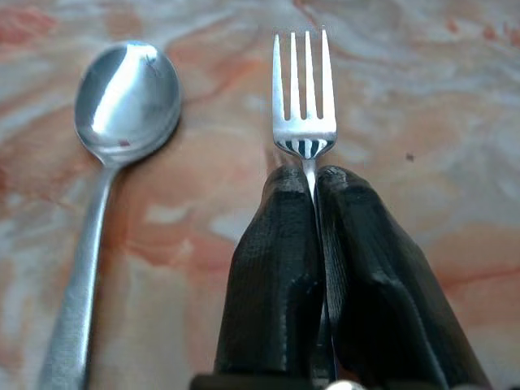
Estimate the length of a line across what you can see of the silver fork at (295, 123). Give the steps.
Real size ≈ 2.7 cm
Opposite edges: (273, 125), (336, 121)
Apparent size = √((336 - 273)² + (125 - 121)²) = 63 px
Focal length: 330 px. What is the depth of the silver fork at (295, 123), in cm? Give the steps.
Distance = focal length × real size / apparent size = 330 × 2.7 / 63 = 14.1 cm
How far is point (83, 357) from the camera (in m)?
0.083
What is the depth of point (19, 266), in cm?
9.8
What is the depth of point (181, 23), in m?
0.195
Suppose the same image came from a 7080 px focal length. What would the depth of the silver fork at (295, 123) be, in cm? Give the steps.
Distance = focal length × real size / apparent size = 7080 × 2.7 / 63 = 303.4 cm
